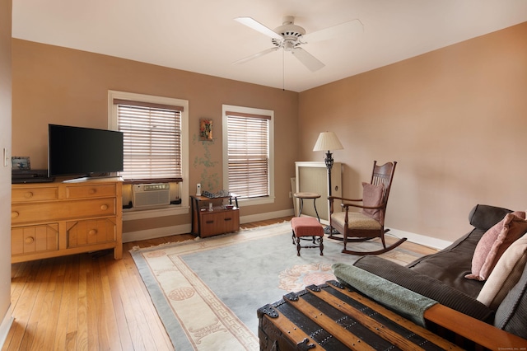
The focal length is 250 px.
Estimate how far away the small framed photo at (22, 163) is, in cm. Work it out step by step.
Edge pixels: (11, 163), (30, 163)
Real span ≈ 22.8 cm
Span in the image = 30 − 11 = 19 px
Distance = focal length × real span / span in the image = 250 × 22.8 / 19 = 300.0 cm
